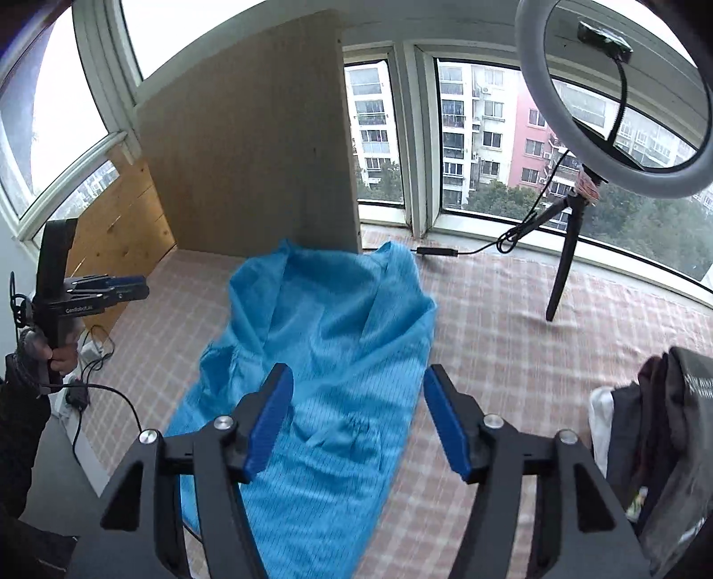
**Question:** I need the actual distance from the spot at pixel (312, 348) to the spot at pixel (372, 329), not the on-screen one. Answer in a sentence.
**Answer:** The actual distance between the spot at pixel (312, 348) and the spot at pixel (372, 329) is close to 90 mm.

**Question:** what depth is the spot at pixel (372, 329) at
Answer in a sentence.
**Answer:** As far as I can tell, the spot at pixel (372, 329) is 370 mm from the camera.

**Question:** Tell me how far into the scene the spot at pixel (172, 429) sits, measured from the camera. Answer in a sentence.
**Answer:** The spot at pixel (172, 429) has a depth from the camera of 304 mm.

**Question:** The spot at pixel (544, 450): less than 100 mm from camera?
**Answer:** Yes

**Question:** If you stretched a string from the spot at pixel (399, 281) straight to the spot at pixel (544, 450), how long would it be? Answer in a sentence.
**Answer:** Measured in 3D, the distance from the spot at pixel (399, 281) to the spot at pixel (544, 450) is 327 mm.

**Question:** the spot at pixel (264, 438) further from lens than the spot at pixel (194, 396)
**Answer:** No

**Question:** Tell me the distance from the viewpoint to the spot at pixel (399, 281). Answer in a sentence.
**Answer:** The spot at pixel (399, 281) appears at a camera distance of 379 mm.

